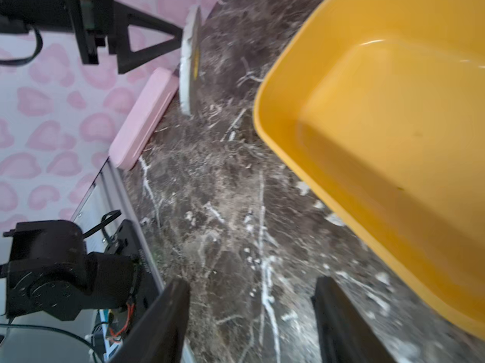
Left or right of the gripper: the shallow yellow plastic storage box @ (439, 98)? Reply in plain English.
The side of the gripper that the shallow yellow plastic storage box @ (439, 98) is on is the right.
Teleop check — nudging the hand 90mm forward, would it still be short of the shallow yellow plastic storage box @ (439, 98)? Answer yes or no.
yes
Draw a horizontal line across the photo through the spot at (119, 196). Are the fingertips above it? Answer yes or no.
No.
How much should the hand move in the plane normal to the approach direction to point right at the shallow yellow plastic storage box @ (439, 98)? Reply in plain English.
To center the shallow yellow plastic storage box @ (439, 98) on the tool axis, the gripper moves 157mm to the right and 25mm up.
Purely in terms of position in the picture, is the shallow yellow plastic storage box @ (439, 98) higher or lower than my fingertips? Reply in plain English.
In the picture, the shallow yellow plastic storage box @ (439, 98) appears higher than the fingertips.
